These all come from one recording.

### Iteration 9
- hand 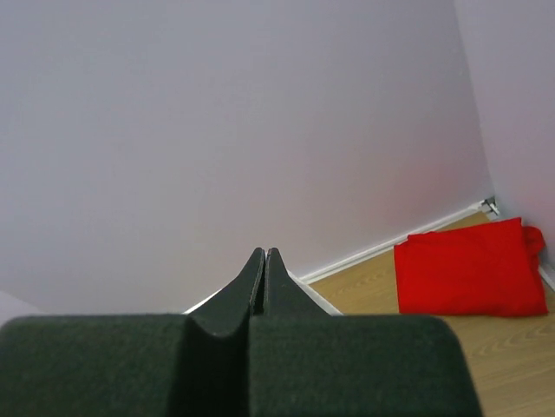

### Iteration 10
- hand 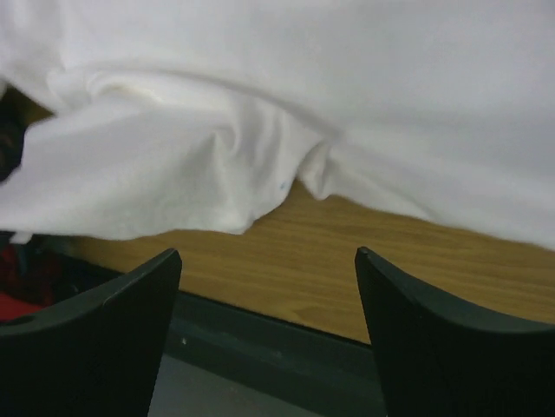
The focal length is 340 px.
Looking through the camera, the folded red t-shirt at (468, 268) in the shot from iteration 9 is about 677mm away.
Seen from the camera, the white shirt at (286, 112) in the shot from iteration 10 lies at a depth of 215mm.
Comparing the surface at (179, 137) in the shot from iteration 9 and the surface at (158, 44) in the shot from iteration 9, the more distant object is the surface at (179, 137) in the shot from iteration 9.
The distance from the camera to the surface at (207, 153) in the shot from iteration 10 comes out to 215mm.
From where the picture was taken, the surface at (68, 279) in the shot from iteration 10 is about 431mm away.
